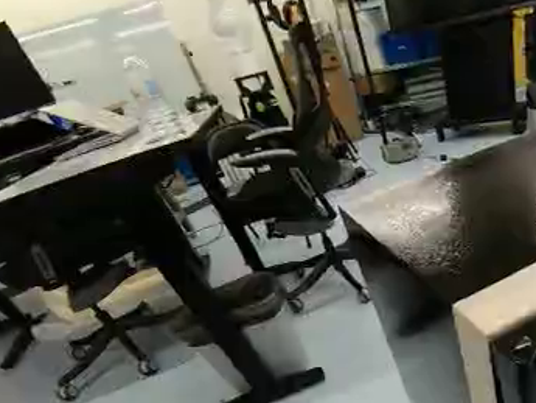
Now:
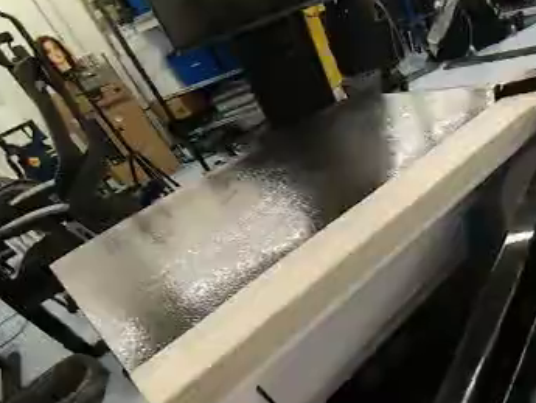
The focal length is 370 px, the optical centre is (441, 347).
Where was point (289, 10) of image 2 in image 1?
[504, 8]
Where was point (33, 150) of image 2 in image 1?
[261, 96]
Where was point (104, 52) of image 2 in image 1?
[331, 22]
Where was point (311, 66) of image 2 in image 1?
[504, 64]
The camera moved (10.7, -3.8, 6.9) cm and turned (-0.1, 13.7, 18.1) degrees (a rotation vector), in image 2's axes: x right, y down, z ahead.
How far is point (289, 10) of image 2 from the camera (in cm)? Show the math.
Match in image 1: (504, 8)
Lens distortion: too large to triangulate
Depth by eye ~ 268.5 cm
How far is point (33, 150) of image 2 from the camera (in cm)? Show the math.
Match in image 1: (261, 96)
Lens distortion: too large to triangulate
Depth by eye ~ 207.8 cm
